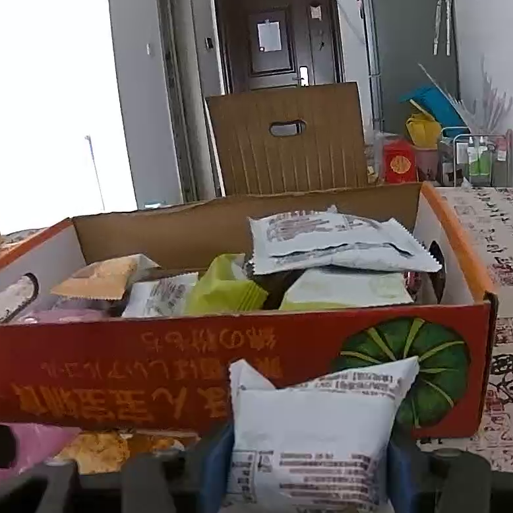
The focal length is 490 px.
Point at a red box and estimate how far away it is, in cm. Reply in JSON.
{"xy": [120, 373], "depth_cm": 21.2}
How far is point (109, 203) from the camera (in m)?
2.766
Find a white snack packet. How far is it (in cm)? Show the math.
Pixel: (296, 239)
Edges: (253, 241), (414, 238)
Span in the image = sqrt((414 - 253)^2 + (241 - 238)^2) = 161 px
Physical span ≈ 8.1 cm
Distance from the camera = focal length * physical span / span in the image = 490 * 8.1 / 161 = 24.7 cm
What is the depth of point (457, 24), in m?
2.450
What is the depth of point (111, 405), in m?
0.223
